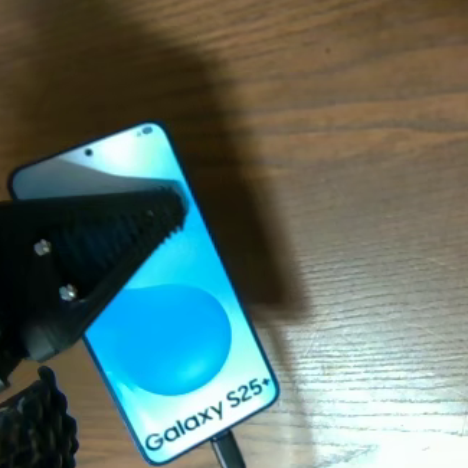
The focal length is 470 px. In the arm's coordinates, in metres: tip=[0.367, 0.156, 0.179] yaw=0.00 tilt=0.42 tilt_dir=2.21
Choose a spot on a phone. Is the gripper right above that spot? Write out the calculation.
Phone: pixel (172, 342)
Going straight down, the gripper lands at: (368, 268)
Offset right in the image ≈ -0.086 m
Offset up in the image ≈ -0.029 m
Image right, in the arm's axes = (cos(yaw), sin(yaw)) = (cos(0.00), sin(0.00)) = (1.000, 0.000)
Image up, in the arm's axes = (-sin(yaw), cos(yaw)) = (0.000, 1.000)
Move = offset right * image right + offset up * image up = -0.086 * (1.000, 0.000) + (-0.029) * (0.000, 1.000) = (-0.086, -0.029) m
New position = tip + move = (0.367, 0.156) + (-0.086, -0.029) = (0.281, 0.127) m
Distance to move = sqrt((-0.086)^2 + (-0.029)^2) = 0.091 m
Lined up (within 0.02 m)? 0.091 >= 0.02, so no
